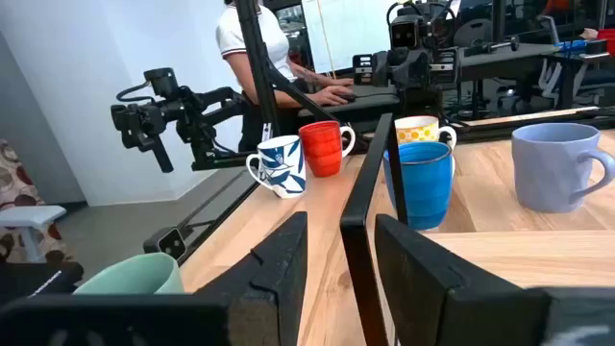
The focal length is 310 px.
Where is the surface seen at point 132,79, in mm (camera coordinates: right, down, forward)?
(-1542, -813, 2633)

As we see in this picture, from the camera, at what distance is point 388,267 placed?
89 mm

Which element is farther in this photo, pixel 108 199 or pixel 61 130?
pixel 108 199

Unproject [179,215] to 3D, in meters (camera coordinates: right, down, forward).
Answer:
(-1.206, 0.368, 2.796)

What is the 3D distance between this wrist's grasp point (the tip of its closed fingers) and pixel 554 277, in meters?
0.236

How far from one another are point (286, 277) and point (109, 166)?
364.5 cm

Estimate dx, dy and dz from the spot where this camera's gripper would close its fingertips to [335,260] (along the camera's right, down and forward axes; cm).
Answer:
(1.8, 9.0, 28.5)

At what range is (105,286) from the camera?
11.10 inches

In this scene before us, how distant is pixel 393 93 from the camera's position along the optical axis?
1.056 meters

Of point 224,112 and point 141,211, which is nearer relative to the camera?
point 224,112

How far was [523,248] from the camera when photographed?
28.4cm

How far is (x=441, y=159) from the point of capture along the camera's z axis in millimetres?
374

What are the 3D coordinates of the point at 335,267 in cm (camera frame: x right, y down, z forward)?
(2.8, 11.4, 38.2)

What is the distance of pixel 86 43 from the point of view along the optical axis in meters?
2.561

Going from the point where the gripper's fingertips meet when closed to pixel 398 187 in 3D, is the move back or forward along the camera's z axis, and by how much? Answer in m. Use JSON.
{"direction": "forward", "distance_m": 0.216}

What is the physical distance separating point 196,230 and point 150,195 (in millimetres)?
3036

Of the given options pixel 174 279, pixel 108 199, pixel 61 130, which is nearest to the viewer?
pixel 174 279

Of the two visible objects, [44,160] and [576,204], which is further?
[44,160]

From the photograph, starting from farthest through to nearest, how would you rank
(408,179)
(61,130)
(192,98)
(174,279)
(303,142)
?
(61,130) > (192,98) > (303,142) > (408,179) > (174,279)

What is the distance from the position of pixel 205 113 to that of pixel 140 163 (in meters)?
2.574

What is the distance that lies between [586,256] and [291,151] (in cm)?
42.2

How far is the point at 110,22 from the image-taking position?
8.069ft

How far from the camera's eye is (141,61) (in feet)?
8.796

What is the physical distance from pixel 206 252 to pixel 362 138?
450mm

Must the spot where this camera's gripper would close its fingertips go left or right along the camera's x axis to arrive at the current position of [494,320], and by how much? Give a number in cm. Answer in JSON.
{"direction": "right", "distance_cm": 1.7}

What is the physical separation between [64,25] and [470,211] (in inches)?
130.56

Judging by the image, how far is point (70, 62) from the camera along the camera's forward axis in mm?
2657
